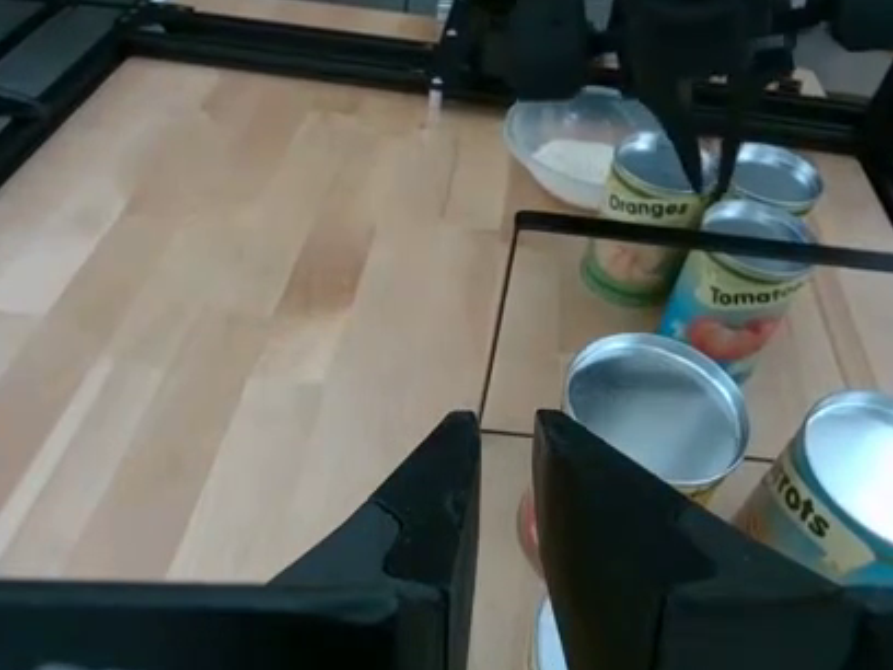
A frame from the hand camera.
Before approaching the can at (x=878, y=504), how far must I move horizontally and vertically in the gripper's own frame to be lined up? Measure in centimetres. It's 13.8 cm right and 8.5 cm down in the gripper's frame.
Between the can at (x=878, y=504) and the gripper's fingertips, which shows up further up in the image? In the image, the gripper's fingertips appear further up.
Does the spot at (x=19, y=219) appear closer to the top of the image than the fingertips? Yes.
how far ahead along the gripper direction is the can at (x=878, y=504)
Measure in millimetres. About 103 mm along the axis.
